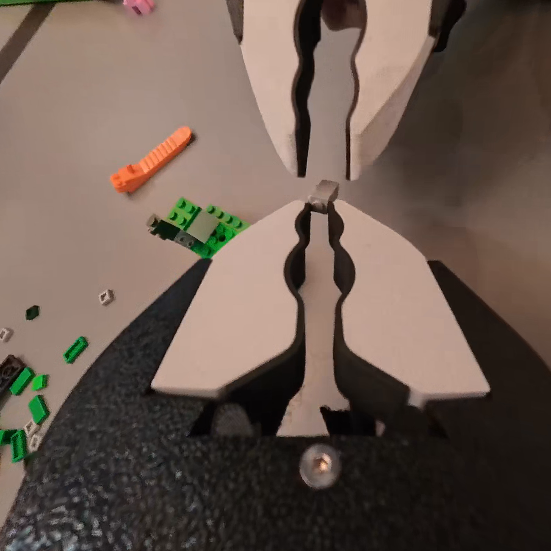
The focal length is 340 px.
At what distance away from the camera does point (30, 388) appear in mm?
261

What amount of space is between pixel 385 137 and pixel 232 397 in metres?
0.10

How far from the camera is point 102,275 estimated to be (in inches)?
10.41

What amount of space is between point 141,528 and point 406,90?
0.423 ft

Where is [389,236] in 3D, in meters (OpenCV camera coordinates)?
(0.036, -0.013, 0.101)

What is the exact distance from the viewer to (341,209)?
0.11 meters

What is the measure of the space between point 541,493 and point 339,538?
0.03 metres

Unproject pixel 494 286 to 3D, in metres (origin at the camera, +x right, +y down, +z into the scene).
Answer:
(0.109, 0.005, 0.159)

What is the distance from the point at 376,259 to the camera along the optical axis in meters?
0.09

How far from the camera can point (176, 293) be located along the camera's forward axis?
0.293 ft

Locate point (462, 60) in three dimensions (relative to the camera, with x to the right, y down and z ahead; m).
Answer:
(0.123, -0.142, 0.192)

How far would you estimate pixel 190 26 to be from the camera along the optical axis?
310mm

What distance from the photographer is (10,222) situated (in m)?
0.32

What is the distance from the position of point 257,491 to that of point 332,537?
0.037ft

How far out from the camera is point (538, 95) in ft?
0.55

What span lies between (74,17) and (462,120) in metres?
0.46

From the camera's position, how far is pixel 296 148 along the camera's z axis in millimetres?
130
